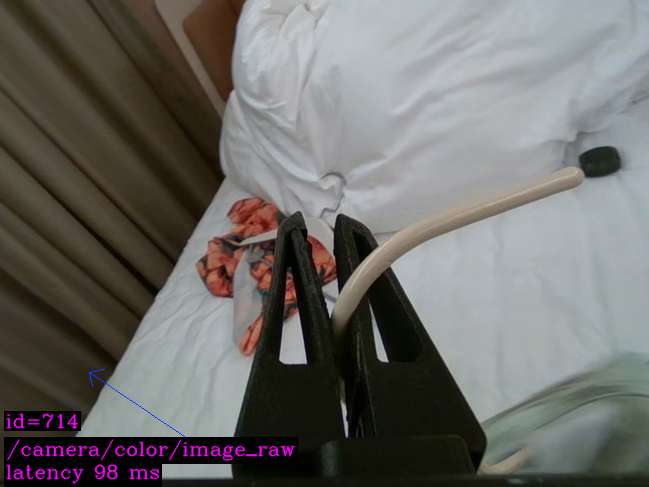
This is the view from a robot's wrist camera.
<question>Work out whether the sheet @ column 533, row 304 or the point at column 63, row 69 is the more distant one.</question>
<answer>the point at column 63, row 69</answer>
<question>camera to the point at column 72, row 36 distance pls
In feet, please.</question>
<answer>5.0 feet</answer>
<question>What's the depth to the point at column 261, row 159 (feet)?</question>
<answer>3.4 feet</answer>
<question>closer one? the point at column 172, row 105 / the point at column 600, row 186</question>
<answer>the point at column 600, row 186</answer>
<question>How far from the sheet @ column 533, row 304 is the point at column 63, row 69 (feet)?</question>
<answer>5.6 feet</answer>
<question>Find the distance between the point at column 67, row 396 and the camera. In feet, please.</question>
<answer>4.7 feet</answer>
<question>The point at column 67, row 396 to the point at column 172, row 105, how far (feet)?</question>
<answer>4.1 feet</answer>
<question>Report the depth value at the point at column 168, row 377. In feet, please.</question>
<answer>2.9 feet</answer>
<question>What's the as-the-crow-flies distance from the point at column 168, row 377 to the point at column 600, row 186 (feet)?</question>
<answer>2.9 feet</answer>
